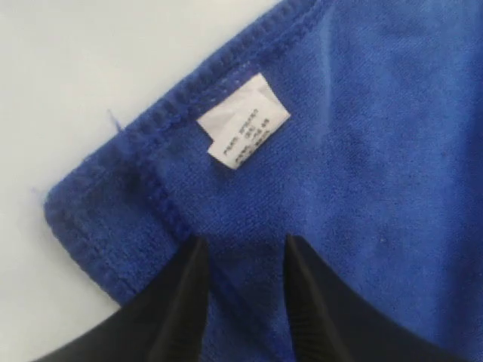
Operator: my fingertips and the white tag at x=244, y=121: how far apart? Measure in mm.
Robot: 45 millimeters from the fingertips.
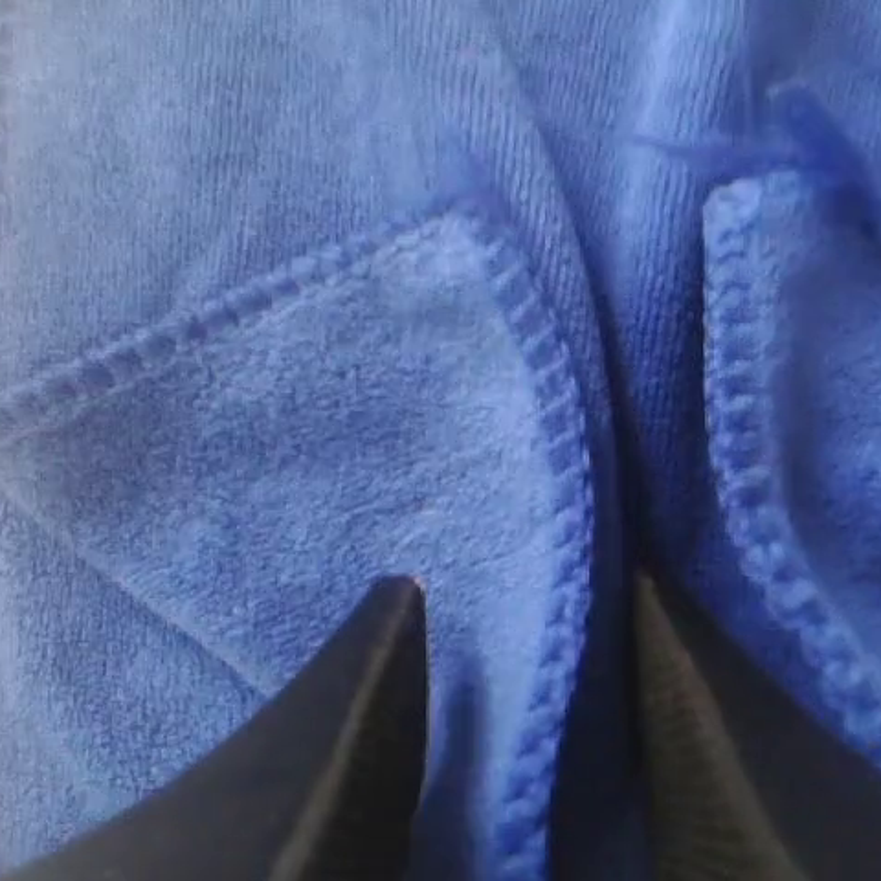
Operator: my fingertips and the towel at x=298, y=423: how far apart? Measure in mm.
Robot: 42 millimeters from the fingertips.
